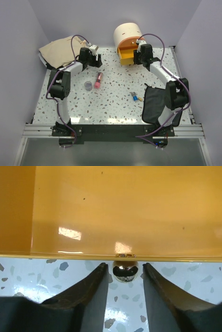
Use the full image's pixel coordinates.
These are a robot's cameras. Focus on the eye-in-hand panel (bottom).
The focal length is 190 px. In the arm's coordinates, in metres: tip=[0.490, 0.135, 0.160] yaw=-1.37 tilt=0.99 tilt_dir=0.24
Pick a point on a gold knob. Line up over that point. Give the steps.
Gold knob: at (125, 270)
Where the gripper would land: (125, 266)
Gap right in the image ≈ 0.002 m
Gap up in the image ≈ -0.002 m
Image right, in the arm's axes = (cos(yaw), sin(yaw)) = (cos(-1.37), sin(-1.37)) = (0.199, -0.980)
Image up, in the arm's axes = (-sin(yaw), cos(yaw)) = (0.980, 0.199)
Move = gap right × image right + gap up × image up = 0.002 × (0.199, -0.980) + (-0.002) × (0.980, 0.199) = (-0.002, -0.002) m
Goal = tip + move = (0.490, 0.135) + (-0.002, -0.002) = (0.488, 0.133) m
Length of the move = √((-0.002)² + (-0.002)²) = 0.003 m
Already lined up (within 0.02 m)? 0.003 < 0.02, so yes
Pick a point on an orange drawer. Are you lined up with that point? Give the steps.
Orange drawer: at (132, 199)
Where the gripper would land: (125, 266)
Gap right in the image ≈ 0.005 m
Gap up in the image ≈ 0.075 m
Image right, in the arm's axes = (cos(yaw), sin(yaw)) = (cos(-1.37), sin(-1.37)) = (0.199, -0.980)
Image up, in the arm's axes = (-sin(yaw), cos(yaw)) = (0.980, 0.199)
Move = gap right × image right + gap up × image up = 0.005 × (0.199, -0.980) + 0.075 × (0.980, 0.199) = (0.074, 0.010) m
Goal = tip + move = (0.490, 0.135) + (0.074, 0.010) = (0.564, 0.145) m
Length of the move = √(0.074² + 0.010²) = 0.075 m
Lined up (within 0.02 m)? 0.075 ≥ 0.02, so no
